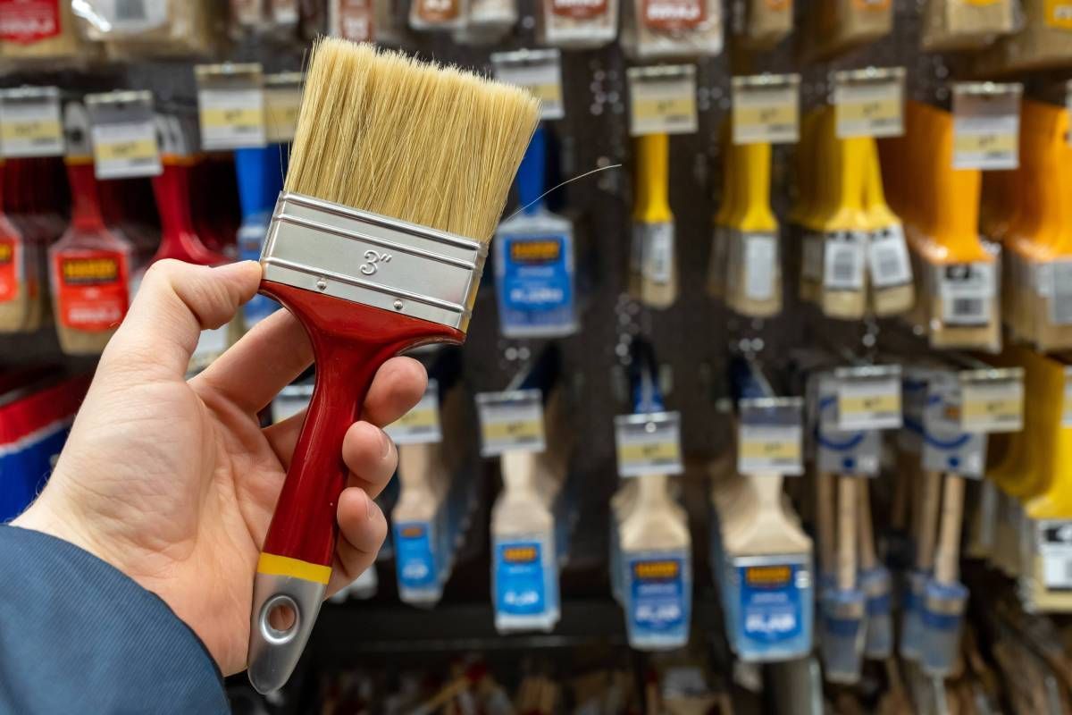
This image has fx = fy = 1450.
- Of the two, the surface at (523, 69) and the metal end cap on handle at (293, 607), which one is farther back?
A: the metal end cap on handle at (293, 607) B: the surface at (523, 69)
- B
- Camera distance of the red wooden handle at (333, 409)?
A: 35cm B: 53cm
- B
- How far does the paintbrush at (372, 274) lie from the point of view of this shot?
A: 29cm B: 98cm C: 15cm D: 53cm
- D
